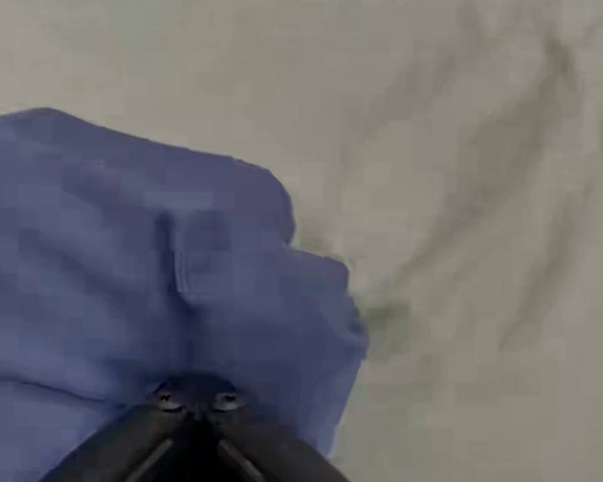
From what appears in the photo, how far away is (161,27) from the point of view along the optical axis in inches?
7.80

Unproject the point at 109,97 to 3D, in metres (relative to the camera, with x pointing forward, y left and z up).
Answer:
(0.167, 0.093, 0.072)

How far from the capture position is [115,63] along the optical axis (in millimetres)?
181

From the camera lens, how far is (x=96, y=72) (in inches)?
6.97

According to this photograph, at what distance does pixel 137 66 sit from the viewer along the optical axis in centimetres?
17.9

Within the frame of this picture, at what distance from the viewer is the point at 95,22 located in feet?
0.672

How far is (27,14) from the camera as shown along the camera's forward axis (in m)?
0.222

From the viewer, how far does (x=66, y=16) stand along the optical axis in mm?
213

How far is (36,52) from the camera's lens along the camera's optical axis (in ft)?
0.621

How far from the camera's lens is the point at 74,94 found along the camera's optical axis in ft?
0.551

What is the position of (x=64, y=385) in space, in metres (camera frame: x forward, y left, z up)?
(0.092, 0.064, -0.043)
